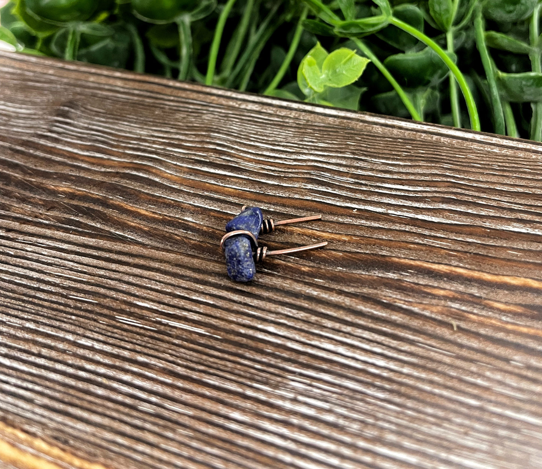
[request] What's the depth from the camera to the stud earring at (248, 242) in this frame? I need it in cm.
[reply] 11.3 cm, roughly.
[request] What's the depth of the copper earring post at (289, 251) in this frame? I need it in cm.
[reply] 11.8 cm, roughly.
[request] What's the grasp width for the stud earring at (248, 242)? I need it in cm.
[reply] It's about 0.9 cm across.
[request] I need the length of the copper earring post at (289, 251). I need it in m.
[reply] It comes to about 0.012 m.
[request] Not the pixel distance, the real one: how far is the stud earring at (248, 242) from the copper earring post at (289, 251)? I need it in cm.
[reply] ~0.8 cm
